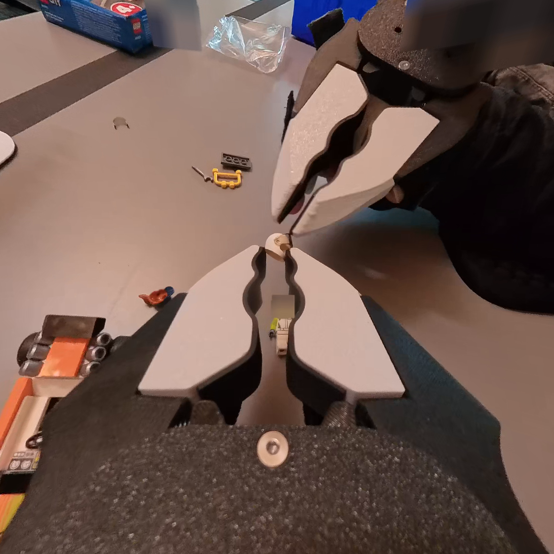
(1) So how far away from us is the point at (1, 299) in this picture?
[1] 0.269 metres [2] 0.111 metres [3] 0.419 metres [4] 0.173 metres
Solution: [4]
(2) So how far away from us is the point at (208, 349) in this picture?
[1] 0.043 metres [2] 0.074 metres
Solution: [2]
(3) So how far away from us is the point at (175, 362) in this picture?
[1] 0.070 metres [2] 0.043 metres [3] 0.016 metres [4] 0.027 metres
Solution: [1]
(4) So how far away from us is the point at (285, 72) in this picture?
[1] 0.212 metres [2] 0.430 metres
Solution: [2]
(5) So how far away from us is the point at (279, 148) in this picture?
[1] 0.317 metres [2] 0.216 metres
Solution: [1]
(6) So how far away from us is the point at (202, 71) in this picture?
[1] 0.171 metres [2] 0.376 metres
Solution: [2]
